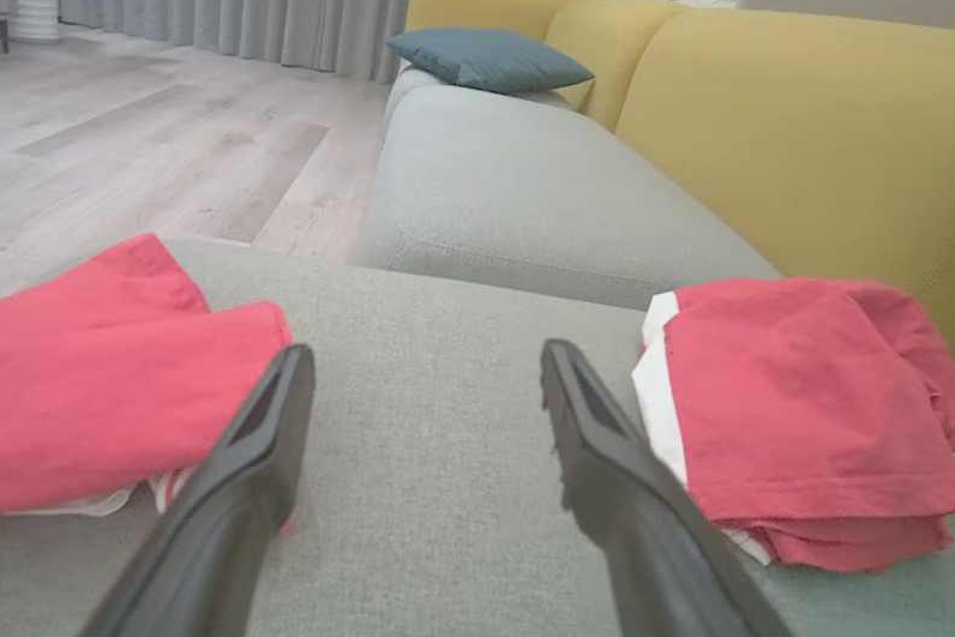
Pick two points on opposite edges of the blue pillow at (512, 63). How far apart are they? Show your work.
True size ≈ 63.9 cm
Opposite edges: (389, 40), (591, 78)
Size in the image = √((591 − 389)² + (78 − 40)²) = 206 px
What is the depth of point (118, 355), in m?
0.231
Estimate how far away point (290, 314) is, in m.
0.394
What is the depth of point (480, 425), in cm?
31.7
